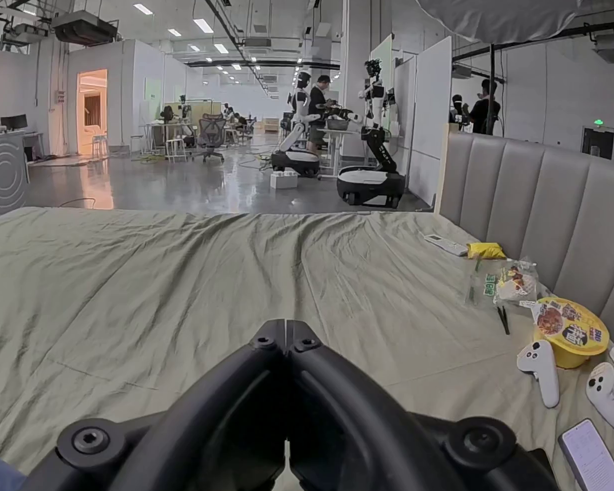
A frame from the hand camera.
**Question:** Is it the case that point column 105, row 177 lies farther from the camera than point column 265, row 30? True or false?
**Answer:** False

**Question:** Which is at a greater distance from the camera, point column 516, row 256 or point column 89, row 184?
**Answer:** It's point column 89, row 184.

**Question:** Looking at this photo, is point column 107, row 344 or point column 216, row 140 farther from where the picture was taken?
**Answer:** Point column 216, row 140, by depth.

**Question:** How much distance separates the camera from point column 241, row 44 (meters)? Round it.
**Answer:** I'd estimate 5.9m.

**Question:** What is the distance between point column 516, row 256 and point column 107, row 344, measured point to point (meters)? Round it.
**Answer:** ~1.0m

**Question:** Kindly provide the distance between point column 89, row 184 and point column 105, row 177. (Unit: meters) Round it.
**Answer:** About 0.5m, straight-line.

